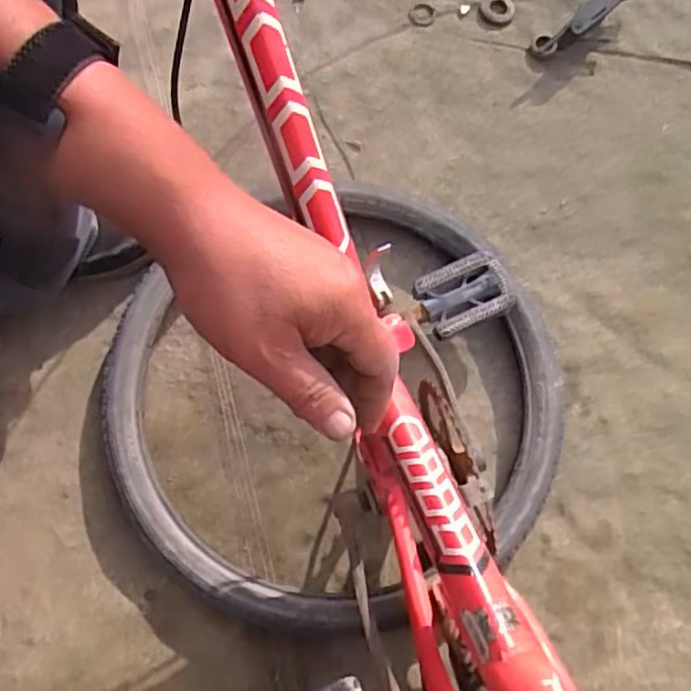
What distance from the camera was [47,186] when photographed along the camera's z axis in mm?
287

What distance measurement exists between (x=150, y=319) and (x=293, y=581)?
302 mm

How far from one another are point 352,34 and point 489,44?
0.548 ft

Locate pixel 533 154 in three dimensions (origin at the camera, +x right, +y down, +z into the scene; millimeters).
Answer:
(218, -221, 795)

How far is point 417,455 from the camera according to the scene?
0.467m

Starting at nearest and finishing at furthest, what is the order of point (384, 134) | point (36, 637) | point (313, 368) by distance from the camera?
1. point (313, 368)
2. point (36, 637)
3. point (384, 134)

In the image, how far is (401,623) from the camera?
663mm

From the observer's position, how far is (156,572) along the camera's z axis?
682mm

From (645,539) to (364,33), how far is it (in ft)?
2.180

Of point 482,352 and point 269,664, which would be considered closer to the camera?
point 269,664

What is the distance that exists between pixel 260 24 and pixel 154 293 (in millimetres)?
344

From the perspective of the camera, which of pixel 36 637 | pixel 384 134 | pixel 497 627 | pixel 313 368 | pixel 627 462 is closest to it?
pixel 313 368

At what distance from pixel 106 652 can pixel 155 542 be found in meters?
0.115

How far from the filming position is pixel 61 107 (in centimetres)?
27.1

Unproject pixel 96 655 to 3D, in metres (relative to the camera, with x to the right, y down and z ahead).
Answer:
(-0.240, 0.299, 0.659)

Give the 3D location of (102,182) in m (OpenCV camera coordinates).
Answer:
(-0.099, -0.066, 0.280)

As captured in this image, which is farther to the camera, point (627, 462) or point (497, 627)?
point (627, 462)

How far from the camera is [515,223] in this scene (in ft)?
2.562

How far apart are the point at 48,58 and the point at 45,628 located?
57.8 cm

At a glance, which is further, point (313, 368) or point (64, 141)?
point (313, 368)

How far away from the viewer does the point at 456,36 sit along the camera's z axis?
825 mm

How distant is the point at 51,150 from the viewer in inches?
10.72

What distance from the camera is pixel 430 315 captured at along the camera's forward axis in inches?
27.54
